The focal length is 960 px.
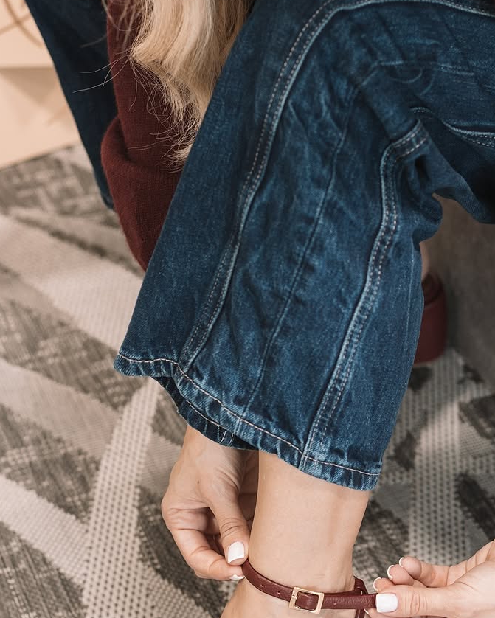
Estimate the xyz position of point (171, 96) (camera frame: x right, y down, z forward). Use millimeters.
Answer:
(-58, -164, 753)

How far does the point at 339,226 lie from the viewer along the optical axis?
1.90 feet

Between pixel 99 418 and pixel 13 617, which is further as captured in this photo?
pixel 99 418

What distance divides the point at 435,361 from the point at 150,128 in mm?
466

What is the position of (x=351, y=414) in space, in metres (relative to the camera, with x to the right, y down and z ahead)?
(0.06, 0.06, 0.59)

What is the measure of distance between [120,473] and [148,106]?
0.40m

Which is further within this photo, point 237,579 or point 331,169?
point 237,579

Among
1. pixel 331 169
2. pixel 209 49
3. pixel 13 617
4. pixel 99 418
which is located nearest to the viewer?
pixel 331 169

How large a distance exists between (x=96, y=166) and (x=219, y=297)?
481 mm

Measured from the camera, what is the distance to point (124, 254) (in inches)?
51.5

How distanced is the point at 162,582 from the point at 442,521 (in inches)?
10.9

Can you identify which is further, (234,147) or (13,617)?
(13,617)

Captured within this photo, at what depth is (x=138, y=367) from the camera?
66 cm

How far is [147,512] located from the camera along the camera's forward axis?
3.14 ft

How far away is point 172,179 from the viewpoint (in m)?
0.80

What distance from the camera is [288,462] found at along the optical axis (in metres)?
0.60

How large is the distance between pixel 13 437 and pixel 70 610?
9.7 inches

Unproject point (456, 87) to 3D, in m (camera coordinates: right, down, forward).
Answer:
(0.14, -0.14, 0.63)

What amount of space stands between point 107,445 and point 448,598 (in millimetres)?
475

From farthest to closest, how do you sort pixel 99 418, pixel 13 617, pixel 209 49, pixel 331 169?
1. pixel 99 418
2. pixel 13 617
3. pixel 209 49
4. pixel 331 169

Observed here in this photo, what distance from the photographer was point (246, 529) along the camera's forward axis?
73cm

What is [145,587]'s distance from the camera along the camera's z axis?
0.89 m

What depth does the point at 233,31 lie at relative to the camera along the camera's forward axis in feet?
2.44
